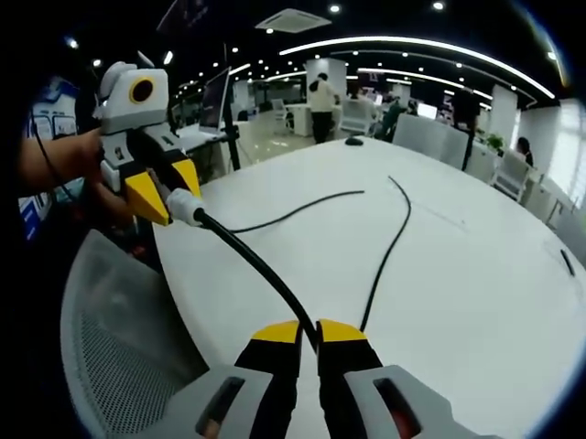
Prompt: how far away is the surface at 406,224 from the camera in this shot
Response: 0.404 metres.

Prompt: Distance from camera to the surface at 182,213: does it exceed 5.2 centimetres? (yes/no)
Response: Yes.

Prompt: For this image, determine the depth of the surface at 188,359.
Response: 0.192 metres.

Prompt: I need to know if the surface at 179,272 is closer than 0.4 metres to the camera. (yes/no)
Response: Yes.

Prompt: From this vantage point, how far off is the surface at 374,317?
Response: 0.241 metres.

